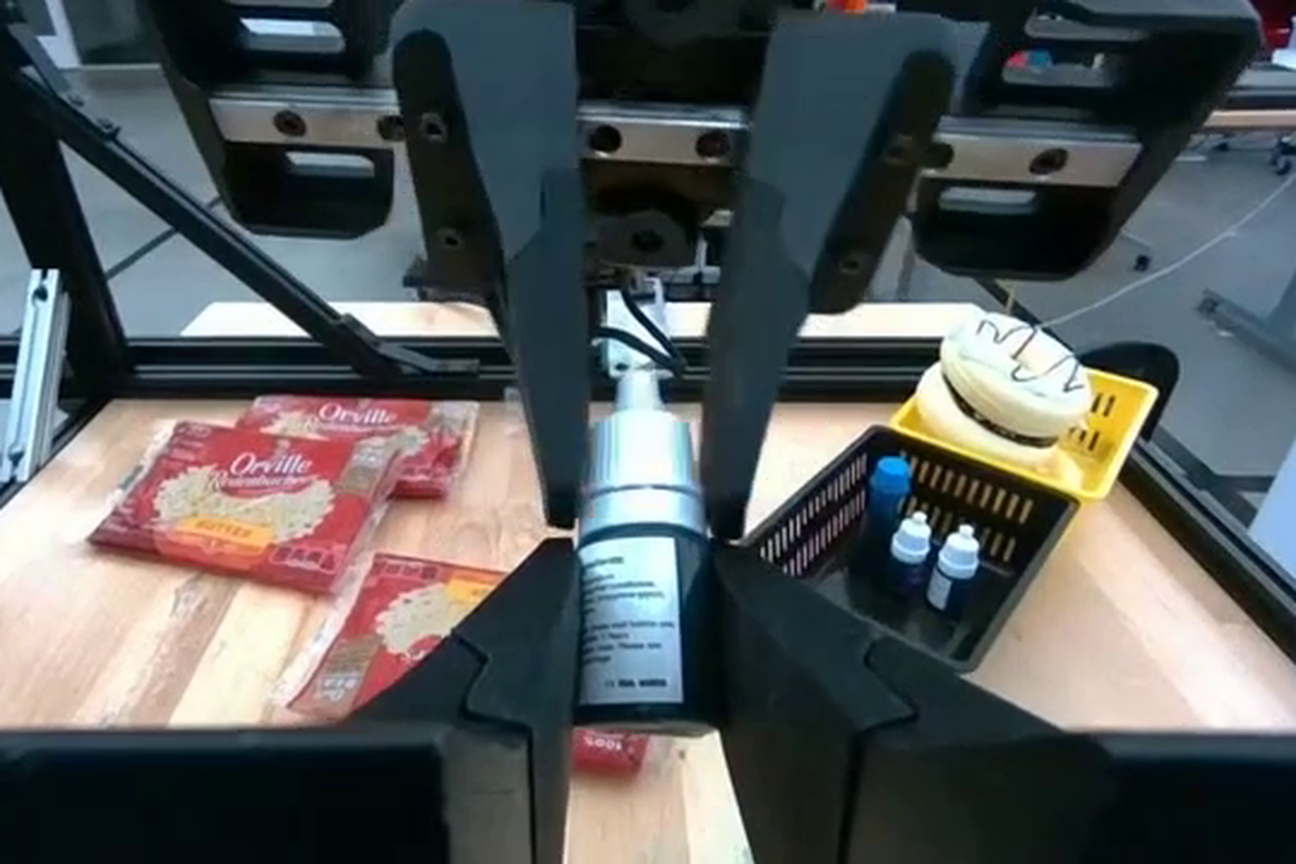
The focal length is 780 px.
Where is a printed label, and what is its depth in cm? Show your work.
Position in the image: (630, 658)
Opposite edges: (625, 538), (631, 701)
Size in pixels = sqrt((631 - 625)**2 + (701 - 538)**2) = 163 px
True size ~ 1.8 cm
Distance = focal length * true size / size in pixels = 780 * 1.8 / 163 = 8.6 cm
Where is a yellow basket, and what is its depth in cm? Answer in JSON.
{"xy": [1098, 445], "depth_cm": 44.1}
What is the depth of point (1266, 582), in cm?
39.1
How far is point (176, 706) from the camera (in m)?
0.362
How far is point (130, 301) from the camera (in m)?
2.792
